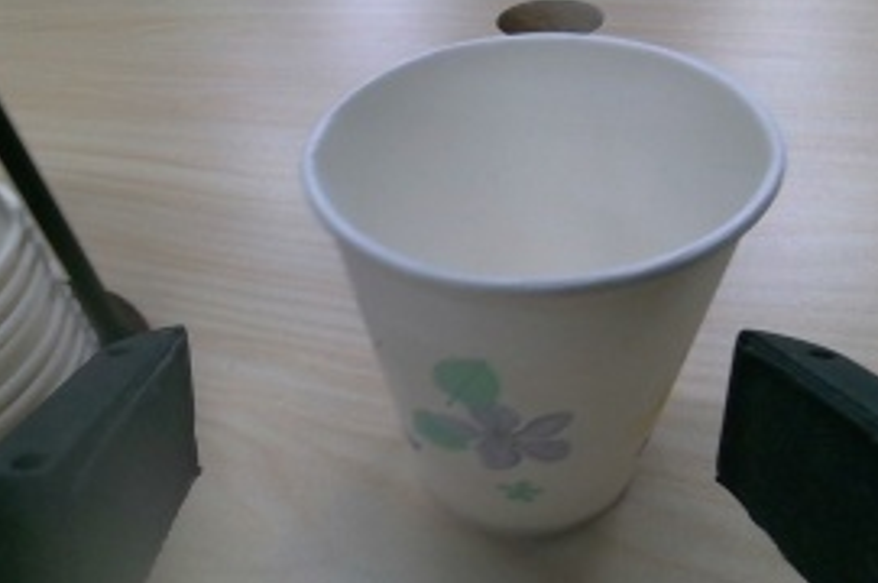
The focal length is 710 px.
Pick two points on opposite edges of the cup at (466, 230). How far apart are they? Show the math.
Real span ≈ 6.5 cm
Endpoints: (309, 150), (687, 343)
Span in the image = √((687 - 309)² + (343 - 150)²) = 424 px
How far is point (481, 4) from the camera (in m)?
0.35
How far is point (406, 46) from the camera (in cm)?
32.7
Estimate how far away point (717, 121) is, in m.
0.12
